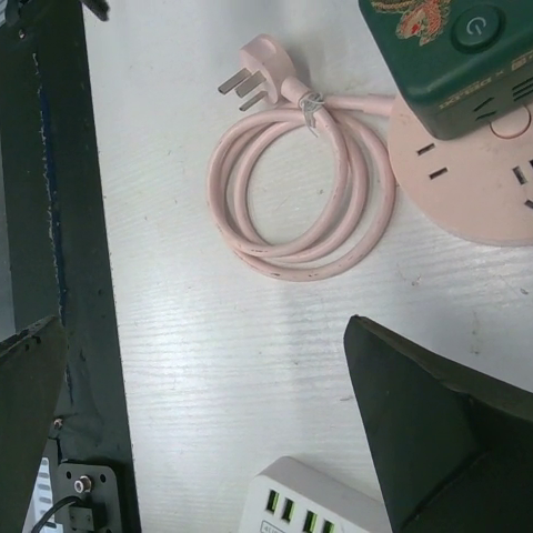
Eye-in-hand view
Does the socket @ (515, 183) lie on the left-hand or right-hand side of the gripper?
=> right
Which way should I jog the tool to line it up with the plug @ (267, 71), left or right?
=> right
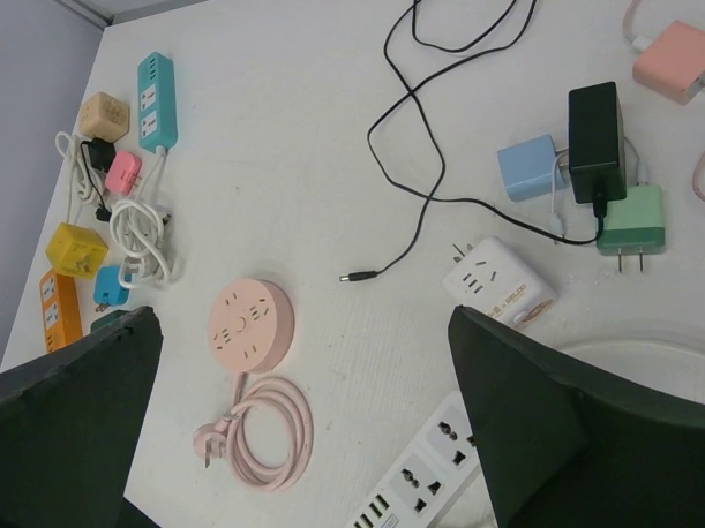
Does the plug @ (685, 58) lie on the left-hand or right-hand side of the gripper?
=> right
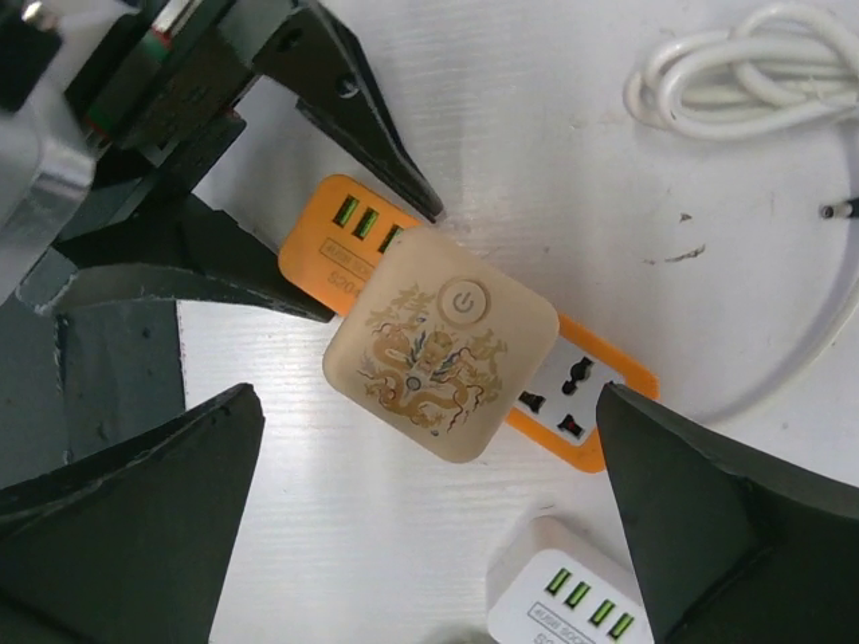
Does the white plastic USB power strip lie on the left-hand or right-hand side of the gripper?
=> right
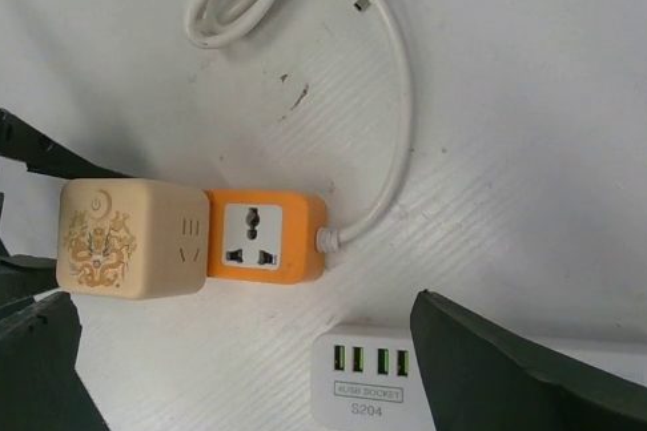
Does the plug @ (135, 224) lie on the left-hand or right-hand side of the gripper?
=> left
